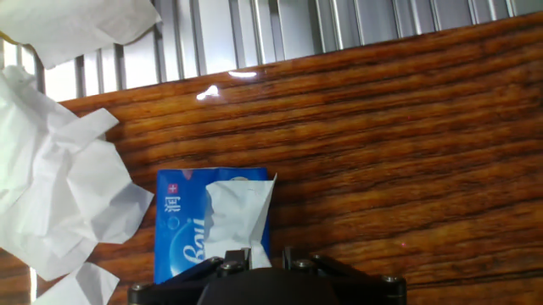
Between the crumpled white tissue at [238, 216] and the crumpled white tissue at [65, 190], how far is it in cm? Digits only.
15.6
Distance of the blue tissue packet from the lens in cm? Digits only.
31.7
